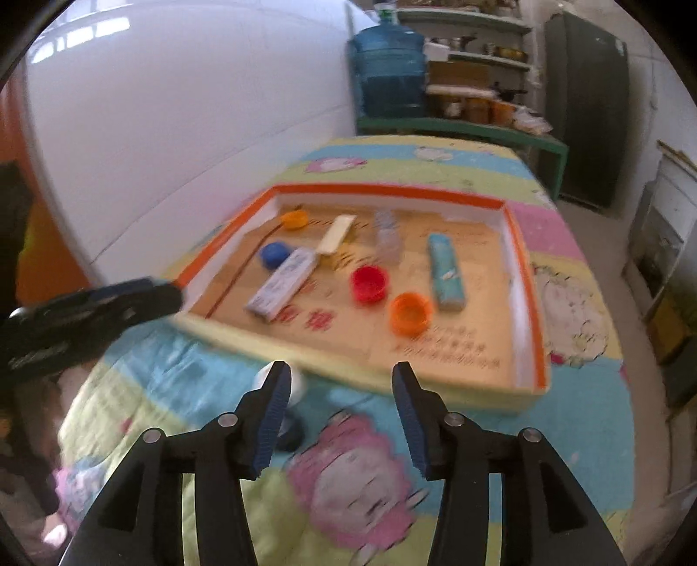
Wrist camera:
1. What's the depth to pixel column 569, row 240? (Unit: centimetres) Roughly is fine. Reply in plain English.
In camera coordinates, pixel column 569, row 240 has a depth of 25 centimetres.
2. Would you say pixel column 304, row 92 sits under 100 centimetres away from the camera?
yes
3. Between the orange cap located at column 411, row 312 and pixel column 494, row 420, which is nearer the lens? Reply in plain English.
Of the orange cap located at column 411, row 312 and pixel column 494, row 420, the one nearer the lens is pixel column 494, row 420.
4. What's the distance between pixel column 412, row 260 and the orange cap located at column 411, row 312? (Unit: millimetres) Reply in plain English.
Pixel column 412, row 260 and the orange cap located at column 411, row 312 sit about 64 millimetres from each other.
